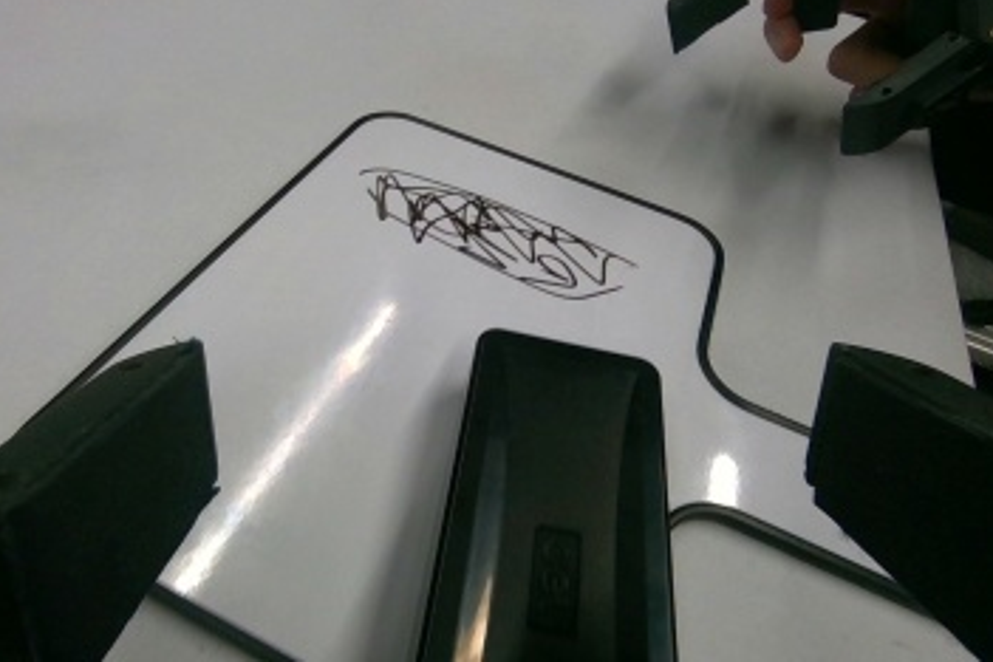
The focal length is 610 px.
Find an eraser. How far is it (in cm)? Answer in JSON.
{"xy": [555, 504], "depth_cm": 13.1}
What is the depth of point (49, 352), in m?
0.176
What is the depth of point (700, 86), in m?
0.338
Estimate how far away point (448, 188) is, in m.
0.244
